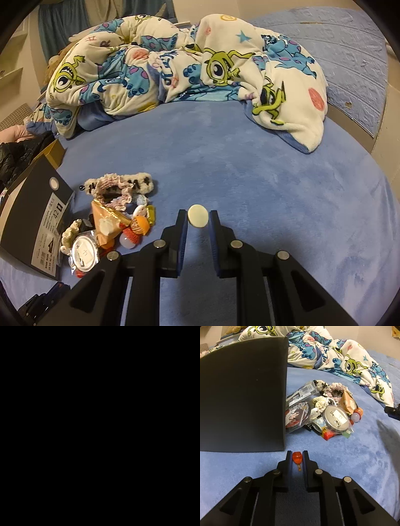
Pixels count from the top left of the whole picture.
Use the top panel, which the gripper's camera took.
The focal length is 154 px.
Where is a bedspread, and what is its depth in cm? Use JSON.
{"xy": [250, 163], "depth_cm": 22.1}
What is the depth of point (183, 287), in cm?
12.1
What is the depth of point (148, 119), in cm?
45.8
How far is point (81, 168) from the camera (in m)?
0.348
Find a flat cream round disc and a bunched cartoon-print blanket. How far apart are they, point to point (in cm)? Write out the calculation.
Flat cream round disc: pixel (198, 216), depth ≈ 12.4 cm
Bunched cartoon-print blanket: pixel (187, 63), depth ≈ 48.3 cm
Offset across the image ≈ 46.1 cm
Depth offset = 48.3 − 12.4 = 35.9 cm
Total distance = √(offset across the image² + depth offset²) = √(46.1² + 35.9²) = 58.4 cm
